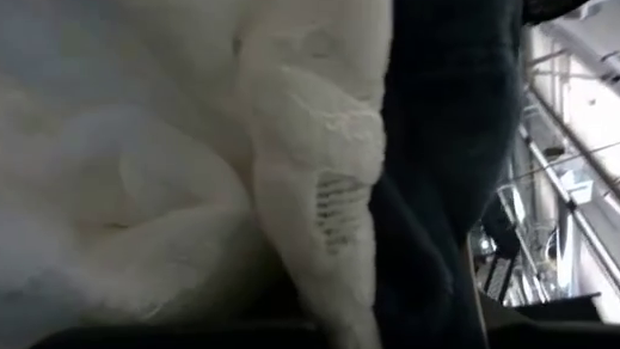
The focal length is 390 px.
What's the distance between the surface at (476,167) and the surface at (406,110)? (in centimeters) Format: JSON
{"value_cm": 2}
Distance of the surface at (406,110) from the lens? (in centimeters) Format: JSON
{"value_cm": 8}
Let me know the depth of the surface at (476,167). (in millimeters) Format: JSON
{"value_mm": 84}
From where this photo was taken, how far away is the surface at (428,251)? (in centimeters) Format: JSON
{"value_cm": 7}
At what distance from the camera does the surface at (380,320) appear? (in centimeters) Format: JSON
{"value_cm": 7}
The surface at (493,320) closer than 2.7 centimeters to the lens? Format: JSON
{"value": false}
